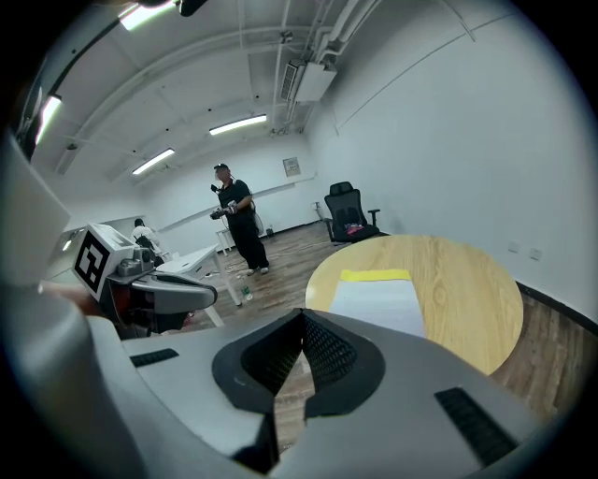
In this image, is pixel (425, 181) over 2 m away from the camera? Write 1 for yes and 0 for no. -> 0
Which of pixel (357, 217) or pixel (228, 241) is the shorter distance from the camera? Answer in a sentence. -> Pixel (357, 217) is closer.
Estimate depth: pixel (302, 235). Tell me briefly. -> 3.64 m from the camera.
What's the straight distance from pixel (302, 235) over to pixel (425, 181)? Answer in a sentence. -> It's about 2.85 m.
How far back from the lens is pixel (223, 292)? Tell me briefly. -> Roughly 1.90 m from the viewpoint.
